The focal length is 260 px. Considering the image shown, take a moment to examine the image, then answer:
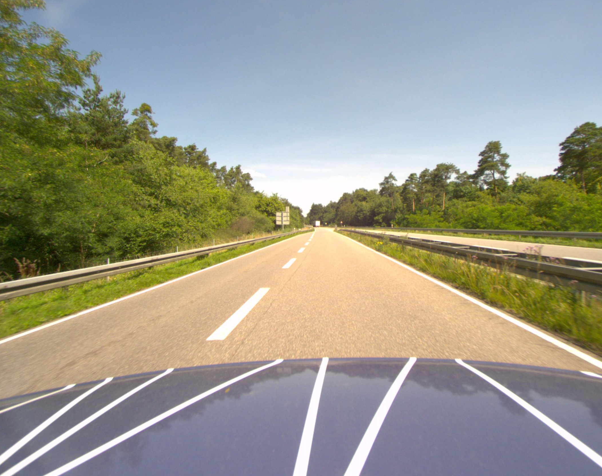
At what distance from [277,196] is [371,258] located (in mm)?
44211

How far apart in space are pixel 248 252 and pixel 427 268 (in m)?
11.8

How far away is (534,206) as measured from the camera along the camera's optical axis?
98.7ft

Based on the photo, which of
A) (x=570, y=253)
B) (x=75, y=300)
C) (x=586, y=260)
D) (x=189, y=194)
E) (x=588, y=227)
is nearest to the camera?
(x=75, y=300)

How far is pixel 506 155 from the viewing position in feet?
143

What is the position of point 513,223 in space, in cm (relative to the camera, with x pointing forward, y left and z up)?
(2229, -1995, 132)

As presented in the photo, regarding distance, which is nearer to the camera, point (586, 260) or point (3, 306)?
point (3, 306)

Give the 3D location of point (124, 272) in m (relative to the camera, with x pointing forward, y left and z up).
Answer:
(7.83, 4.88, -0.95)

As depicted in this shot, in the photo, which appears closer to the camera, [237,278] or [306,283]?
[306,283]

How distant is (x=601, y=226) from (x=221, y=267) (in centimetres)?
2227

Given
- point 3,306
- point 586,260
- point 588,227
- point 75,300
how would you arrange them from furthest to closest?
point 588,227
point 586,260
point 75,300
point 3,306

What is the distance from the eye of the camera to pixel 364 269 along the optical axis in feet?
30.7

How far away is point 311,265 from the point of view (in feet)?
36.0

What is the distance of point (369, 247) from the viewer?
17792 millimetres

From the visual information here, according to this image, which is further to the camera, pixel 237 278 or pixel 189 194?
pixel 189 194

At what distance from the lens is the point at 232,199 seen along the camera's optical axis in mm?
39625

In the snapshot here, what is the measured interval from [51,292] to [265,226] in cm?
3843

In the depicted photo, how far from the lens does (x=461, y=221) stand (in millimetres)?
29788

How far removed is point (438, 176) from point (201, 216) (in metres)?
59.4

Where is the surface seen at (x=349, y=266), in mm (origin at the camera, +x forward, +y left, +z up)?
(10451, -2041, -1140)

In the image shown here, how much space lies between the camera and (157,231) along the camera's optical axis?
17432 millimetres

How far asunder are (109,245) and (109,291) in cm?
1038

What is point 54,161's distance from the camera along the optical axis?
8645mm
